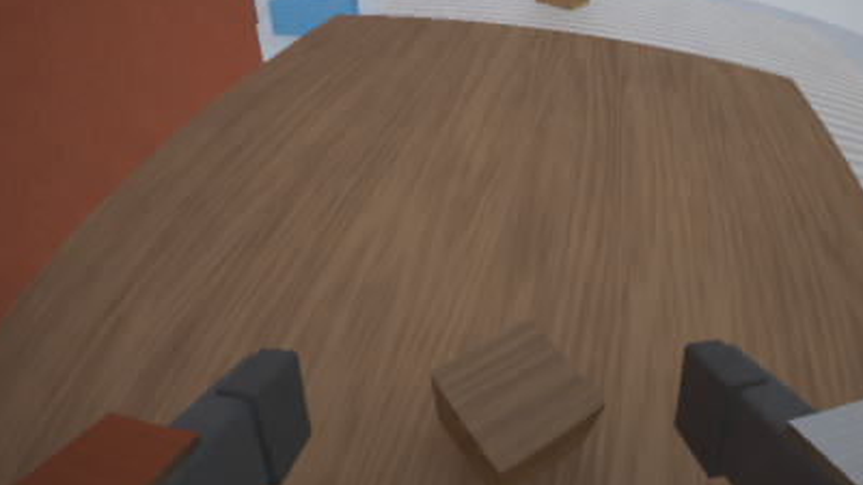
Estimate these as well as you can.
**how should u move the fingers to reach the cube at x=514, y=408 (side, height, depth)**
right by 0.005 meters, down by 0.001 meters, back by 0.001 meters

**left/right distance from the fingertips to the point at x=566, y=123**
right by 0.043 meters

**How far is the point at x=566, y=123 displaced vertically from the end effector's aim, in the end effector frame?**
up by 0.075 meters

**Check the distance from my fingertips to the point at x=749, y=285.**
0.125 meters

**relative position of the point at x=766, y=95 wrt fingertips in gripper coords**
right by 0.213 meters, up by 0.109 meters, forward by 0.217 meters

